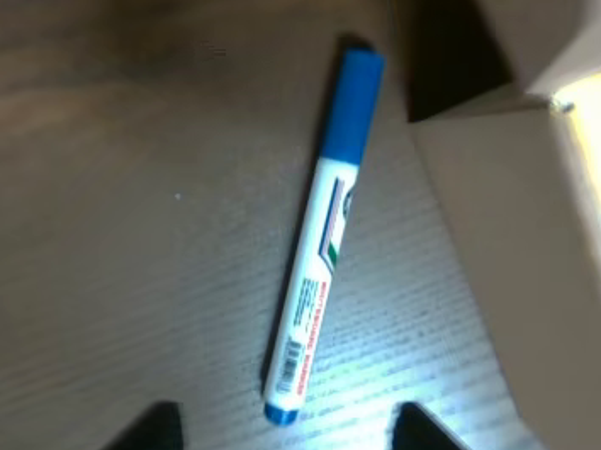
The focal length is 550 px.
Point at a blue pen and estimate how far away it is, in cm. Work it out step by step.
Position in the image: (364, 65)
Edge pixels: (277, 423), (366, 49)
Apparent span = √((366 − 277)² + (423 − 49)²) = 384 px
Real span ≈ 14.2 cm
Depth = focal length × real span / apparent span = 550 × 14.2 / 384 = 20.3 cm
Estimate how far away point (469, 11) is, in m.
0.20
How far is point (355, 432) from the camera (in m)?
0.23
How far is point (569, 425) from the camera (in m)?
0.18
